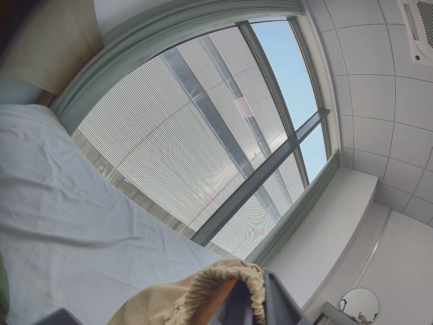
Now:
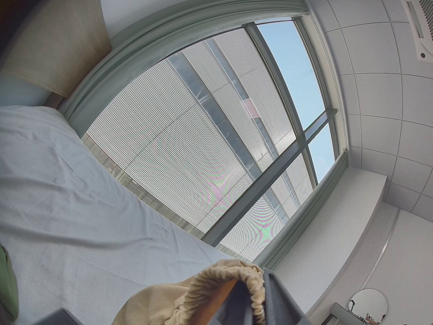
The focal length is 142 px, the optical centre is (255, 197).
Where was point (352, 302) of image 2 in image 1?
[344, 302]
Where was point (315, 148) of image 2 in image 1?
[306, 148]
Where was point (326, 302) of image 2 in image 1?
[318, 301]
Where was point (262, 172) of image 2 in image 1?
[253, 171]
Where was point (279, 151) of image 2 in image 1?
[272, 151]
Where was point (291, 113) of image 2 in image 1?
[283, 113]
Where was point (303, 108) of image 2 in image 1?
[294, 109]
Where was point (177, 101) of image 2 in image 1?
[170, 99]
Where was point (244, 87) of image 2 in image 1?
[238, 85]
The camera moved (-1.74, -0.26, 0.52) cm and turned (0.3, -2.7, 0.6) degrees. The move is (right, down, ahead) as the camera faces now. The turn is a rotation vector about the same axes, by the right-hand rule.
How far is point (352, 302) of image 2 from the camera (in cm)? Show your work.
Same point in image 1: (344, 302)
Lens distortion: too large to triangulate
Depth by eye ≈ 163.2 cm
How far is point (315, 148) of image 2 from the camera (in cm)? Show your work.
Same point in image 1: (306, 148)
Lens distortion: too large to triangulate
Depth by eye ≈ 196.7 cm
